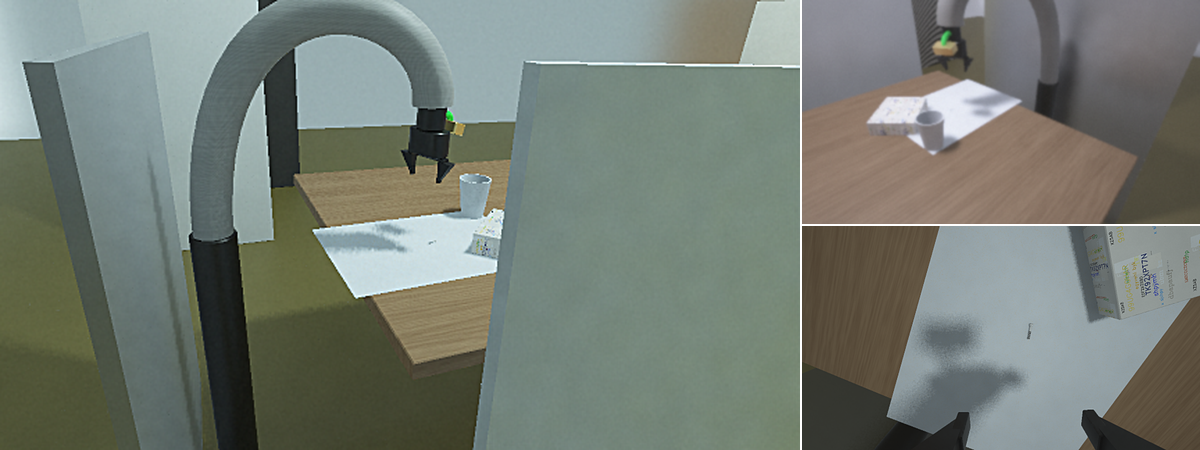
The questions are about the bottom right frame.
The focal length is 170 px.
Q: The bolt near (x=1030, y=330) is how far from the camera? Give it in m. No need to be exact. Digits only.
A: 0.22
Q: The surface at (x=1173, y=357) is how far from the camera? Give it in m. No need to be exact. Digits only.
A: 0.22
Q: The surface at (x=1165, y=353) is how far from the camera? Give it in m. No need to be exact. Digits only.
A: 0.22
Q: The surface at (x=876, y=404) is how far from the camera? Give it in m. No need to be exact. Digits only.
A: 0.60
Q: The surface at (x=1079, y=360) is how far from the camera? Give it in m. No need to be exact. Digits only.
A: 0.23
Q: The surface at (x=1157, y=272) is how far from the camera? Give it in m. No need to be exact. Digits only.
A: 0.16
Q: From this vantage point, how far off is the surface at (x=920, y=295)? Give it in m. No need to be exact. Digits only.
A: 0.22
